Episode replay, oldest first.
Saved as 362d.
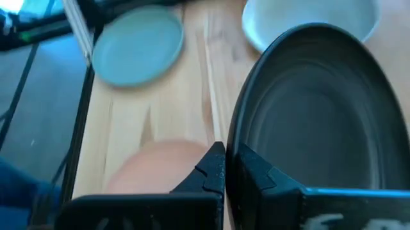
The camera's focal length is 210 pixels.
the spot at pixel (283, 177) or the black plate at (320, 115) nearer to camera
the spot at pixel (283, 177)

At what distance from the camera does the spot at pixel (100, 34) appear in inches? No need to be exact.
approximately 18 inches

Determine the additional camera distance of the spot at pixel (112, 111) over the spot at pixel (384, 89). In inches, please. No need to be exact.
approximately 8 inches

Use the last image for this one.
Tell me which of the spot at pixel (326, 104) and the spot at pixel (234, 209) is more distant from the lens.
the spot at pixel (326, 104)

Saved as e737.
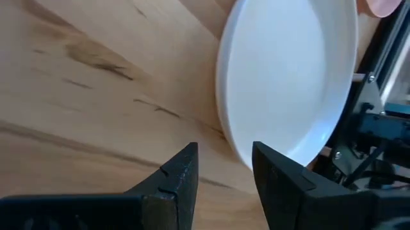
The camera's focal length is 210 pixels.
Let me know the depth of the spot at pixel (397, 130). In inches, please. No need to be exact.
approximately 9 inches

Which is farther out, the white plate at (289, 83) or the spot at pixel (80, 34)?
the white plate at (289, 83)

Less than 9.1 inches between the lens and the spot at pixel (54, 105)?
yes

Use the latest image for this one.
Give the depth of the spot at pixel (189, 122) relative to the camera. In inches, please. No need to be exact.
approximately 6 inches

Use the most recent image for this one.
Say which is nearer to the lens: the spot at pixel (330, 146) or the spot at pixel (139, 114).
the spot at pixel (139, 114)

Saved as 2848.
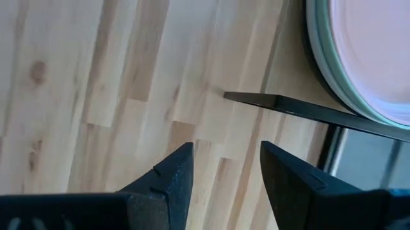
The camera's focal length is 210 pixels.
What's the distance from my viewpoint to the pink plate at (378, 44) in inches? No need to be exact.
approximately 6 inches

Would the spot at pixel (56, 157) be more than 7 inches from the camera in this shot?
yes

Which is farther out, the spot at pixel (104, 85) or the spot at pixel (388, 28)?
the spot at pixel (104, 85)

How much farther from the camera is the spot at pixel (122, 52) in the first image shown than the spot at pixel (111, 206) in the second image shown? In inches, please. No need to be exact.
15 inches

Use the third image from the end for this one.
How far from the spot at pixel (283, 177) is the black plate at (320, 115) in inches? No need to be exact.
approximately 4 inches

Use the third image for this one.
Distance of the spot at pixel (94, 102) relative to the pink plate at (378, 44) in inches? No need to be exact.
approximately 13 inches

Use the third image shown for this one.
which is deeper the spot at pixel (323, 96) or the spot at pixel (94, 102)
the spot at pixel (94, 102)

